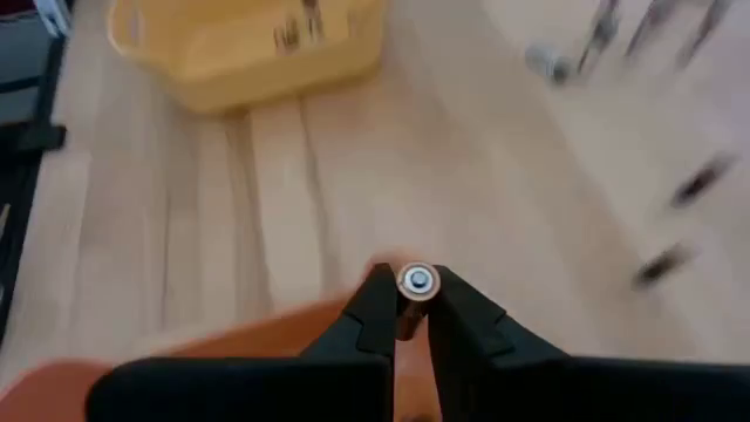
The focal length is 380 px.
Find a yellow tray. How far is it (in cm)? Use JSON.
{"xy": [219, 53], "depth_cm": 36.0}
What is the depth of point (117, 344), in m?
0.243
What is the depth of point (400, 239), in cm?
25.8
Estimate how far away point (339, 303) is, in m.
0.196
